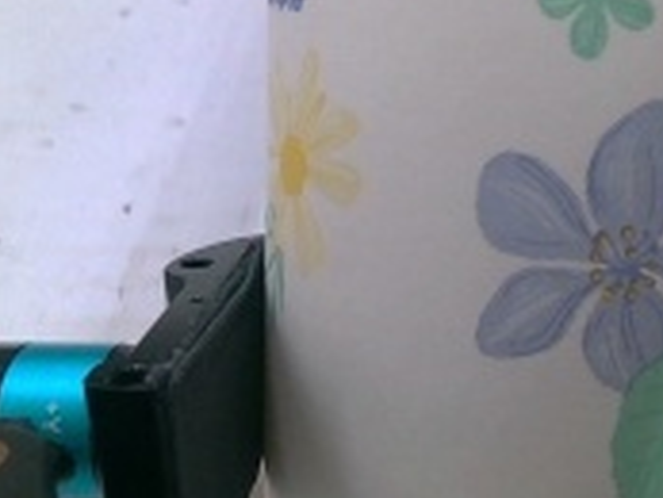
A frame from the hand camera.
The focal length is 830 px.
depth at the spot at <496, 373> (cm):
7.4
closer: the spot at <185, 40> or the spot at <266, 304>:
spot at <266, 304>
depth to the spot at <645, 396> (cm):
7.4
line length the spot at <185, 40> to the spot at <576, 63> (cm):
22.1
